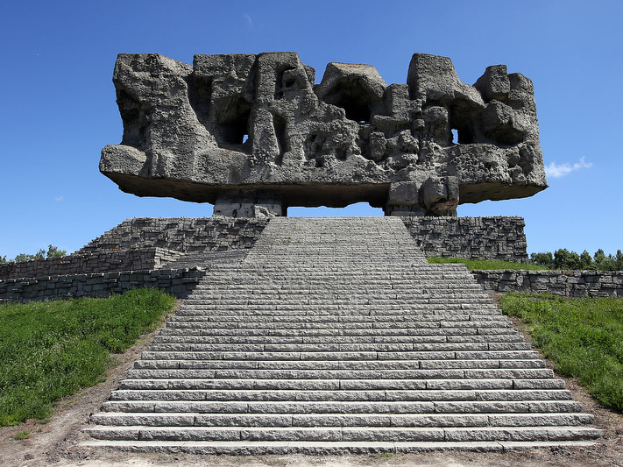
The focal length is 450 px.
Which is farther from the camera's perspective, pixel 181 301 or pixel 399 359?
pixel 181 301

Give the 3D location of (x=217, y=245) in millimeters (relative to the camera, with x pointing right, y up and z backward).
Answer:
(-2988, -392, -14487)

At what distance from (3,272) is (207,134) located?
8093 mm

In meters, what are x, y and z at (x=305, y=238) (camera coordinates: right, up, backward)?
(-0.17, -0.15, -13.10)

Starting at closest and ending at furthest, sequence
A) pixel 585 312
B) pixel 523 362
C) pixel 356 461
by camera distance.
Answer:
pixel 356 461
pixel 523 362
pixel 585 312

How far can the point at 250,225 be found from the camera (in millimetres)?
14757

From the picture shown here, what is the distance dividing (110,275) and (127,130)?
8.79 meters

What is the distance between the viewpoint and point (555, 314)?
8.55 metres

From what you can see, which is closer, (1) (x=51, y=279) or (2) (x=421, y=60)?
(1) (x=51, y=279)

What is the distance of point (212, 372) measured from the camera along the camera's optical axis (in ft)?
20.7

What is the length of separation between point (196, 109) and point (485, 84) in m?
11.6

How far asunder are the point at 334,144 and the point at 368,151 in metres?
1.36

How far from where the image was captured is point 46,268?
13.8m

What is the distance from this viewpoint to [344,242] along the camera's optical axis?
1268cm

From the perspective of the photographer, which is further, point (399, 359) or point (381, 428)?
point (399, 359)

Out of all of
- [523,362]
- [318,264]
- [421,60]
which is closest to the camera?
[523,362]

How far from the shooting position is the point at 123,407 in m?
5.74

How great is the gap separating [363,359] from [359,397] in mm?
836

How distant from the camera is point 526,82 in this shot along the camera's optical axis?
1793 cm

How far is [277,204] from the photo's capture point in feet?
56.0

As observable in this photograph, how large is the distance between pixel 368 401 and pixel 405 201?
37.9 feet

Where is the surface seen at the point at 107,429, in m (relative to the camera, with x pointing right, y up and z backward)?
(-2.37, -2.28, -5.31)

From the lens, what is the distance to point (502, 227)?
1430cm
